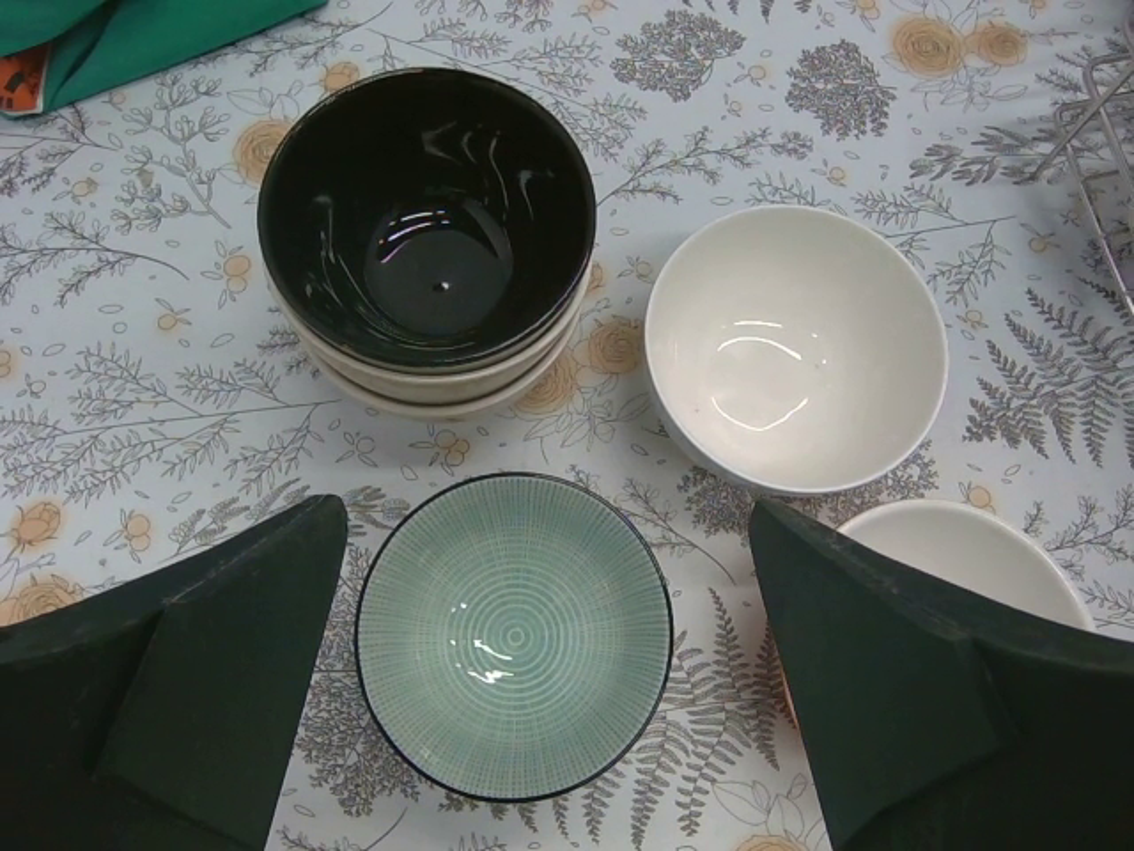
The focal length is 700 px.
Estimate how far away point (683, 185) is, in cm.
35.4
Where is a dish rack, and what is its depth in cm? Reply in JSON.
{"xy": [1101, 181], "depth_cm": 36.0}
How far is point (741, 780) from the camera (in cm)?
28.6
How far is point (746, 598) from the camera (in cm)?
30.4
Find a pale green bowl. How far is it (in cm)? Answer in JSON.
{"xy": [514, 630], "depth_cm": 29.5}
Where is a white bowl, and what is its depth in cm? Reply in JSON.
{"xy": [798, 355], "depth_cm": 31.1}
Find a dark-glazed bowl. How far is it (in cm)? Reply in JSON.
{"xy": [427, 220], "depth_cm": 27.2}
